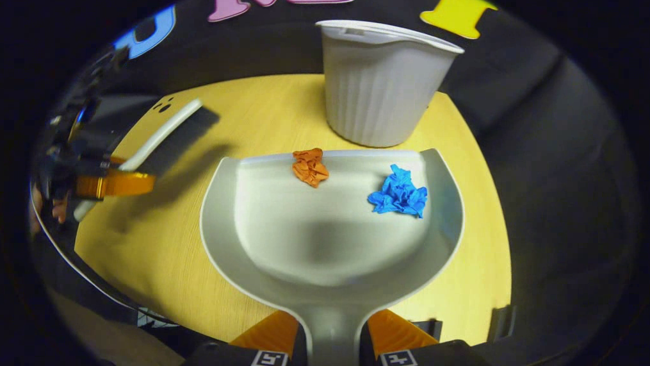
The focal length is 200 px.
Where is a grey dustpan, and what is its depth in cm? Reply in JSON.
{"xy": [332, 245], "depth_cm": 16.5}
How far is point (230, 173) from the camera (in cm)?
17.5
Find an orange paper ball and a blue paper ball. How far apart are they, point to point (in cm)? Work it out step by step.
Orange paper ball: at (308, 166), depth ≈ 18.0 cm
Blue paper ball: at (398, 193), depth ≈ 17.0 cm
Difference across the image ≈ 8.3 cm
Depth difference = 18.0 - 17.0 = 1.0 cm
Distance = √(difference across the image² + depth difference²) = √(8.3² + 1.0²) = 8.4 cm
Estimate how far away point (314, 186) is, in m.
0.183
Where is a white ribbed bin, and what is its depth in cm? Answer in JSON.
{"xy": [380, 82], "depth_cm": 19.9}
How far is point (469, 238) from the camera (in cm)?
25.0
